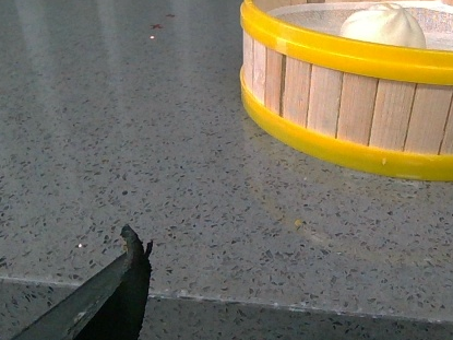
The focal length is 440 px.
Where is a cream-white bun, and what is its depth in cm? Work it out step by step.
Position in the image: (383, 23)
Edge pixels: (346, 20), (420, 27)
Apparent size = sqrt((420 - 346)^2 + (27 - 20)^2) = 74 px
Real size: about 4.8 cm
Distance = focal length * real size / apparent size = 440 * 4.8 / 74 = 28.5 cm
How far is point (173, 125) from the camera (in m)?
0.270
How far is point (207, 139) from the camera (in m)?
0.257
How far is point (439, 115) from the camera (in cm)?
21.0
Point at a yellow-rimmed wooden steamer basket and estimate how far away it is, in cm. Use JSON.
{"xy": [408, 109], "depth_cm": 21.0}
